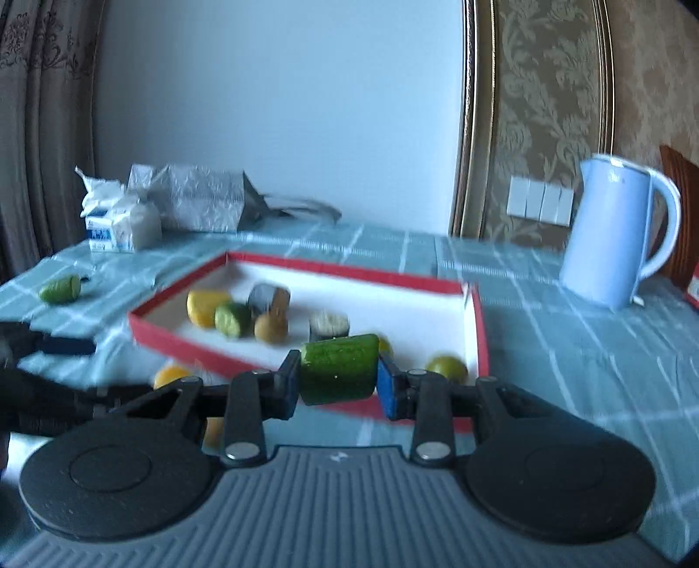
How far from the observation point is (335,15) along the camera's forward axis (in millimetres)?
624

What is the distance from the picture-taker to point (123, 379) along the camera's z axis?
23.0 cm

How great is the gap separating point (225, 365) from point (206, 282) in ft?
0.587

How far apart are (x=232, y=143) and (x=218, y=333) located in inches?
27.33

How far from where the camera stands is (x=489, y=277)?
46.8 centimetres

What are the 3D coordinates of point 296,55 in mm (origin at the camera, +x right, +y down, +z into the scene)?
(-105, -569, 690)

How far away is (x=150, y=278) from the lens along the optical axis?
0.407 m

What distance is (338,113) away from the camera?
729 millimetres

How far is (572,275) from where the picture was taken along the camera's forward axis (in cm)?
44.0

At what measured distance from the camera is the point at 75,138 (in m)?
0.806

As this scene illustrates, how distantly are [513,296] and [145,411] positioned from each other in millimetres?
451

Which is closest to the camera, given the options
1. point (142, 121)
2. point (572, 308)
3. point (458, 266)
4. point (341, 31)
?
point (572, 308)

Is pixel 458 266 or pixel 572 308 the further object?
pixel 458 266

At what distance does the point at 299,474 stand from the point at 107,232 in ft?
2.000

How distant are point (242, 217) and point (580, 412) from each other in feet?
1.970

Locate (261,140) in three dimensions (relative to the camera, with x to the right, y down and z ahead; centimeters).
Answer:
(-20.3, -36.5, 79.9)

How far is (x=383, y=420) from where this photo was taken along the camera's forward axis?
0.216m

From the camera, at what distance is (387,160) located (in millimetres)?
746

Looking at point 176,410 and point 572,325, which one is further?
point 572,325

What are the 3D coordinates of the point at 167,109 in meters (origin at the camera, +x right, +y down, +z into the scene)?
(-0.535, -0.528, 0.819)

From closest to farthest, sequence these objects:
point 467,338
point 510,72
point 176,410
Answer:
point 176,410
point 467,338
point 510,72

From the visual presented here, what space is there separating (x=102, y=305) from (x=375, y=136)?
26.36 inches

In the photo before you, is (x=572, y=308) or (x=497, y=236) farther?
(x=497, y=236)
